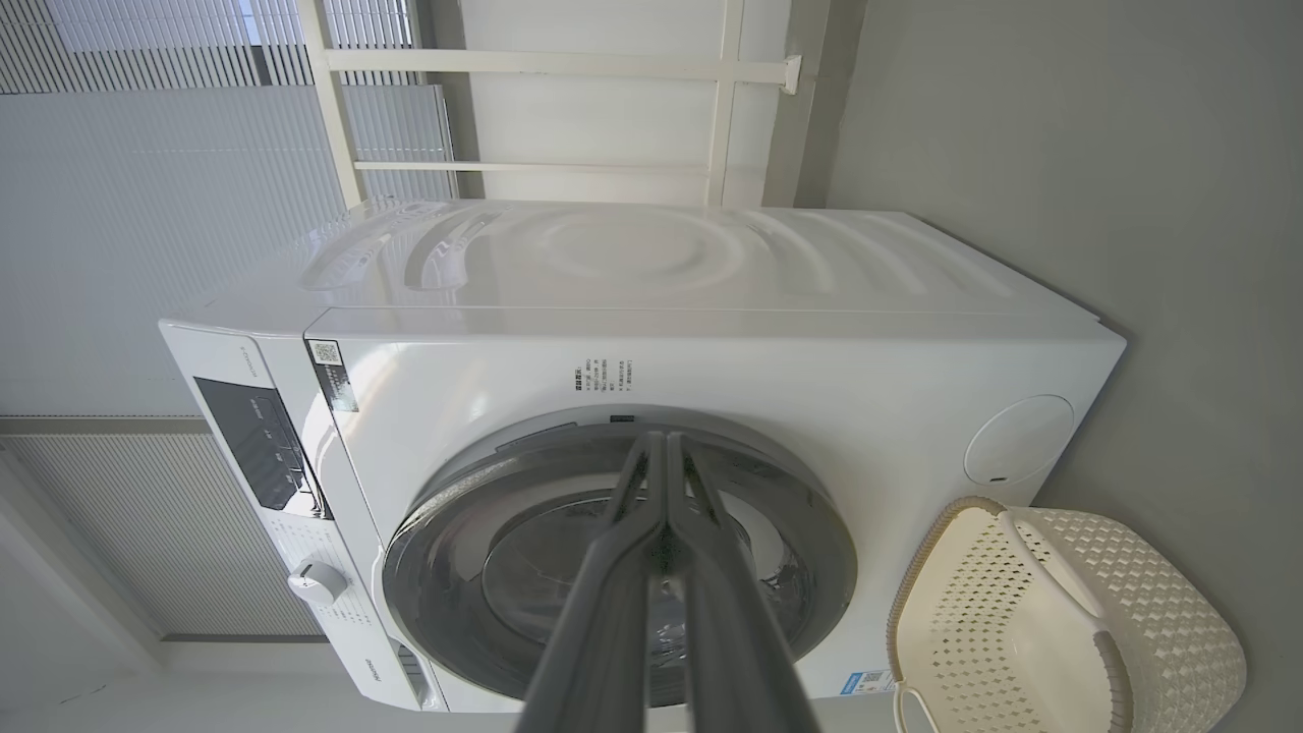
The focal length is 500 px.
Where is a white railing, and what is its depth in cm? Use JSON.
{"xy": [721, 69], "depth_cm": 97.4}
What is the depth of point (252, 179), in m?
1.044
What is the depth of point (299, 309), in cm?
39.8
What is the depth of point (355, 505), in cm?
45.5
